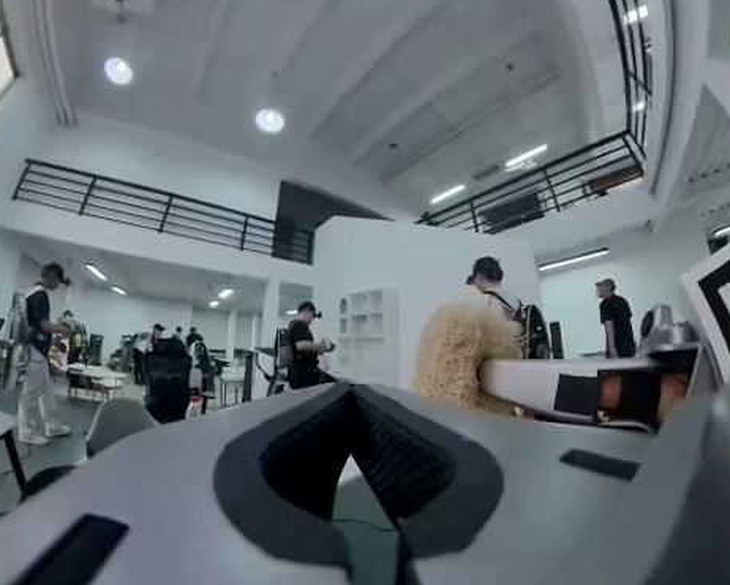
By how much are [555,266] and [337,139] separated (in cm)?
554.3

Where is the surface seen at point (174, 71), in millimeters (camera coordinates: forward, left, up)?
(2547, 3560, 4093)

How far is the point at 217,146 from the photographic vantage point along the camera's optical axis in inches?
150.15

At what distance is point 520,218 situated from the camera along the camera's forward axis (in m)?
3.498

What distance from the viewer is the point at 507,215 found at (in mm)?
3819

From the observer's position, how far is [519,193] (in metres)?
3.569

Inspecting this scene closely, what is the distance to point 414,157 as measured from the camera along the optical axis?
605.7 cm

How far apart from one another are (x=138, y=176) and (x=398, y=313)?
5.048 metres

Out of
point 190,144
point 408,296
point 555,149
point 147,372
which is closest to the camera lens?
point 147,372

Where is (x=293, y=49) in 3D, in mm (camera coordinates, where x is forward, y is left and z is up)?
(2910, 1237, 4358)

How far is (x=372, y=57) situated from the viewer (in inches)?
128.59

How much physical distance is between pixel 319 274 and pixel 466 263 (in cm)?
300.8

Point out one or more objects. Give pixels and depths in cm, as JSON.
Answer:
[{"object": "scrubber", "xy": [454, 353], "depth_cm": 14.7}]

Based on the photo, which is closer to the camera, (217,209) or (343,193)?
(217,209)

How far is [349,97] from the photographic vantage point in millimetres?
4189

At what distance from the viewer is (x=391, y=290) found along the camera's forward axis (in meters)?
3.139

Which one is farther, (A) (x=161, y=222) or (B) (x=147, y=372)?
(A) (x=161, y=222)

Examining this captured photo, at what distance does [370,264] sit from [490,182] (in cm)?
527.9
